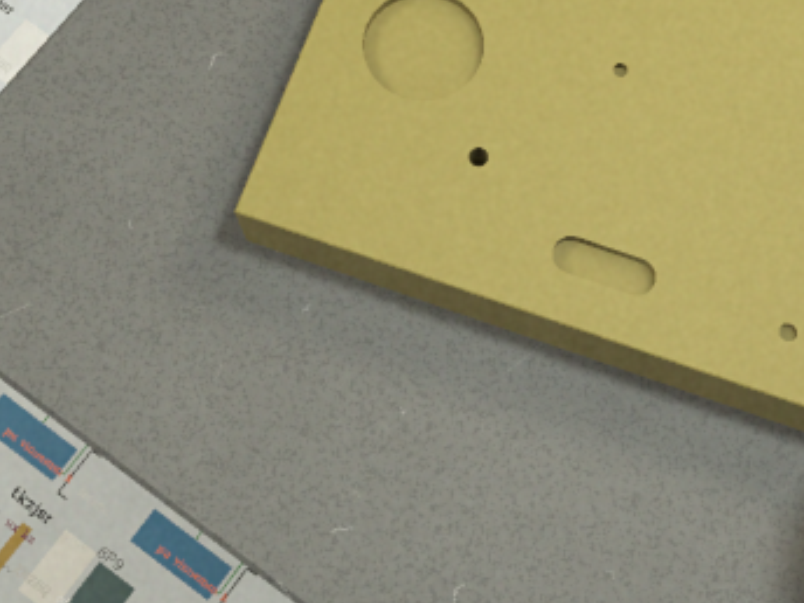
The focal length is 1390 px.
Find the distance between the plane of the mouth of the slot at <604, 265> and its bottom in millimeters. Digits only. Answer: 5
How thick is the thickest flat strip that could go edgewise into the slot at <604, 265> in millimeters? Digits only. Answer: 12
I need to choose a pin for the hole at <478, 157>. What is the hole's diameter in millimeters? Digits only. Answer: 6
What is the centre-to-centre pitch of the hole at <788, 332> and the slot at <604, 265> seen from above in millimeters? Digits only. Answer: 58
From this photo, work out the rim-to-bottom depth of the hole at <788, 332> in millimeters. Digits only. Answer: 3
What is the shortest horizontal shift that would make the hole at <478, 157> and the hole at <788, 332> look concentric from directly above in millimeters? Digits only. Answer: 106
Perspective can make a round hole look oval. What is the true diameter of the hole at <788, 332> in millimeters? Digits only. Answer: 6
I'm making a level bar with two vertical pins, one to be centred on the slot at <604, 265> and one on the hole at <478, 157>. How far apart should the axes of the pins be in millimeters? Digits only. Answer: 51
